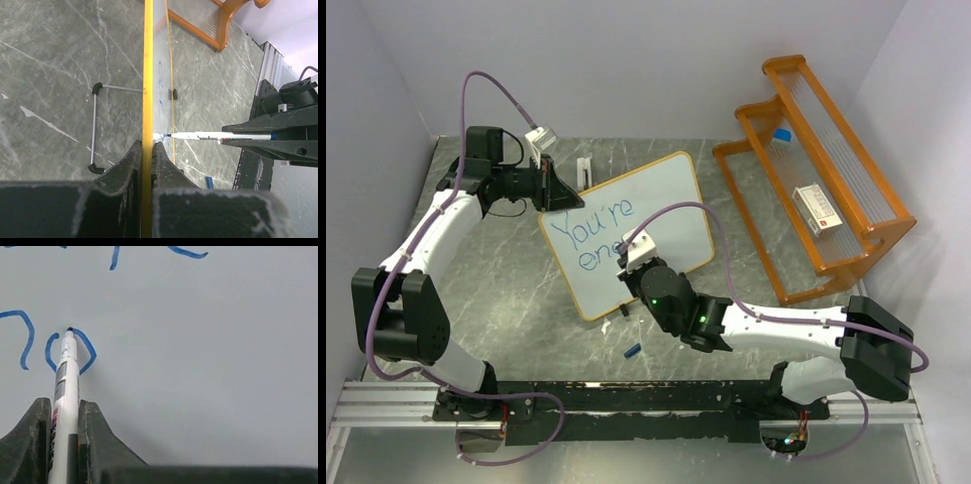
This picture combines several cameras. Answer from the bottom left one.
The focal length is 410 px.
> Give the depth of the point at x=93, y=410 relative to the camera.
Roughly 13.2 centimetres
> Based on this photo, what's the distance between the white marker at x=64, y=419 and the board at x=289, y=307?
Roughly 14.0 centimetres
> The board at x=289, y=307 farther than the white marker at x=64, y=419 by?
Roughly 8.8 centimetres
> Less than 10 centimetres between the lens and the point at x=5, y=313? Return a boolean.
False
